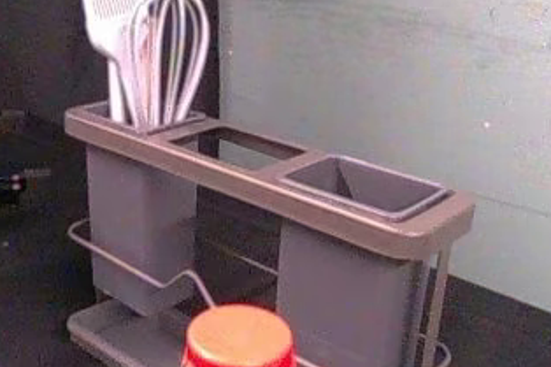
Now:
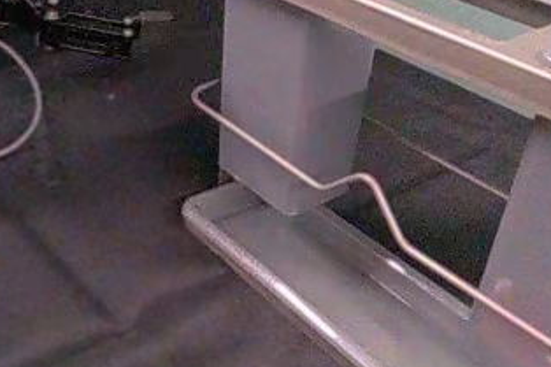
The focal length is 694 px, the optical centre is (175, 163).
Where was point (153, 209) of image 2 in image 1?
[44, 328]
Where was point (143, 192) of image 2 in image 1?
[35, 315]
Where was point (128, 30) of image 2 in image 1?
[16, 185]
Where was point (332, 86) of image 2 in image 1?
[167, 214]
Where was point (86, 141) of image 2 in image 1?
out of view
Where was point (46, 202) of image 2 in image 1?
out of view
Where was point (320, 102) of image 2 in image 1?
[159, 226]
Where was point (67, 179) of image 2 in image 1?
out of view
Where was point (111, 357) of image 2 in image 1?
out of view
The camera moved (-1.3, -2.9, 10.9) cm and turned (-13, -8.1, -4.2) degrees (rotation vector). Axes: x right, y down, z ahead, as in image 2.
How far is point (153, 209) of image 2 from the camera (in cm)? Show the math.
In image 1: (44, 328)
Lens distortion: small
With the camera's turn undone = (44, 328) rotated by (13, 8.1, 4.2) degrees = (140, 160)
Shift in y = 160 − 209 = -49 px
Pixels from centre = 160 − 163 = -3 px
Depth = (focal length × move down − pixels from centre × move ahead) ÷ shift = (694 × (-2.9) − (-3) × 10.9) ÷ (-49) = (-2012.6 − (-32.7)) ÷ (-49) = -1979.9 ÷ (-49) = 40.4 cm
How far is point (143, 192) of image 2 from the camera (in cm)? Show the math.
In image 1: (35, 315)
Lens distortion: small
With the camera's turn undone = (35, 315) rotated by (13, 8.1, 4.2) degrees = (133, 147)
Shift in y = 147 − 192 = -45 px
Pixels from centre = 147 − 163 = -16 px
Depth = (focal length × move down − pixels from centre × move ahead) ÷ shift = (694 × (-2.9) − (-16) × 10.9) ÷ (-45) = (-2012.6 − (-174.4)) ÷ (-45) = -1838.2 ÷ (-45) = 40.8 cm
